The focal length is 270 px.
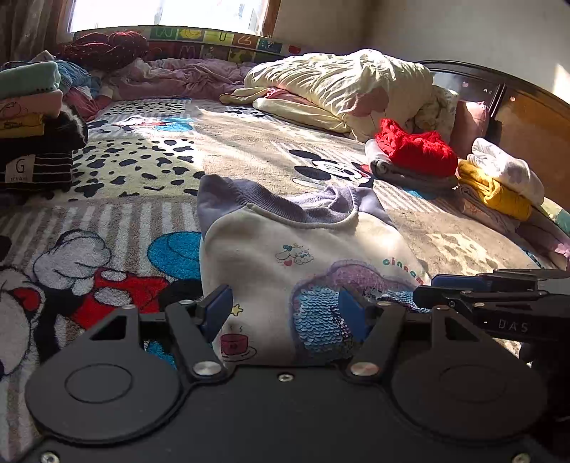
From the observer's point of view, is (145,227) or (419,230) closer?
(145,227)

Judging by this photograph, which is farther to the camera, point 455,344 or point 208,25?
point 208,25

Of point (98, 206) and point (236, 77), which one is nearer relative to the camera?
point (98, 206)

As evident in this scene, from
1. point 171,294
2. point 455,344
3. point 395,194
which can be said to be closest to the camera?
point 455,344

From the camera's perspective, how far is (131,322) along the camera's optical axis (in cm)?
7.4

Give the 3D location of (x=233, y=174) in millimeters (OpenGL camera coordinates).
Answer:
(-82, 86, -400)

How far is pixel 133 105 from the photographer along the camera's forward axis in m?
0.808

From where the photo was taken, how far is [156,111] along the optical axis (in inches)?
29.87

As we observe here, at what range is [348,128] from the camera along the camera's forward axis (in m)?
0.847

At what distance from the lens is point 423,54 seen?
118.9 centimetres

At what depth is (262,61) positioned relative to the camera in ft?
4.797

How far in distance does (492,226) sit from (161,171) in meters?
0.682

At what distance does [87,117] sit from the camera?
592 millimetres

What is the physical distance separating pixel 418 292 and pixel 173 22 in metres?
1.811

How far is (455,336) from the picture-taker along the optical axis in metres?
0.073

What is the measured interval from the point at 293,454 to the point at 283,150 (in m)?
0.558

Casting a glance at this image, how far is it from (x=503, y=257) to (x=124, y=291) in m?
0.561

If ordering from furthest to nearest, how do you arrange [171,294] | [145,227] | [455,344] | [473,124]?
[473,124], [145,227], [171,294], [455,344]

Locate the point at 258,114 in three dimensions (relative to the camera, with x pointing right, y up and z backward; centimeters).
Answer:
(-10.5, 43.2, -92.7)

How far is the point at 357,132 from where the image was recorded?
2.711 ft

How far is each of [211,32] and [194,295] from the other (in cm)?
165.3

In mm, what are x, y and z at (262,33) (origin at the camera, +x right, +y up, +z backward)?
(-157, 1259, -1363)

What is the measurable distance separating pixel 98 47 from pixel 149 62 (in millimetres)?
346
